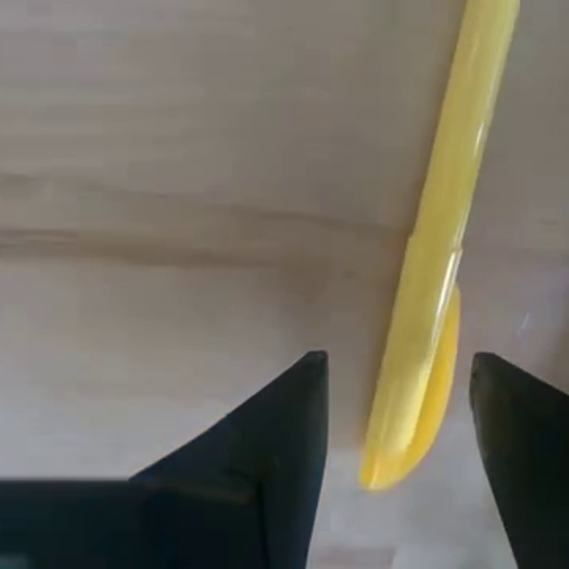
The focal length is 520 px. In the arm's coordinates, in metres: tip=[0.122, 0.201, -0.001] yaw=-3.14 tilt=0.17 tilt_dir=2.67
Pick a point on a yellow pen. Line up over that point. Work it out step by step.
Yellow pen: at (435, 271)
Spot straight below the gripper: (392, 340)
Gap right in the picture: about 0.009 m
Gap up in the picture: about 0.017 m
Picture right, in the arm's axes = (cos(yaw), sin(yaw)) = (cos(-3.14), sin(-3.14)) = (-1.000, -0.002)
Picture up, in the arm's axes = (-sin(yaw), cos(yaw)) = (0.002, -1.000)
Move = gap right * picture right + gap up * picture up = 0.009 * (-1.000, -0.002) + 0.017 * (0.002, -1.000) = (-0.009, -0.017) m
Goal = tip + move = (0.122, 0.201) + (-0.009, -0.017) = (0.113, 0.184) m
Distance to move = sqrt((-0.009)^2 + (-0.017)^2) = 0.019 m
Lined up to begin with (within 0.02 m)? 0.019 < 0.02, so yes
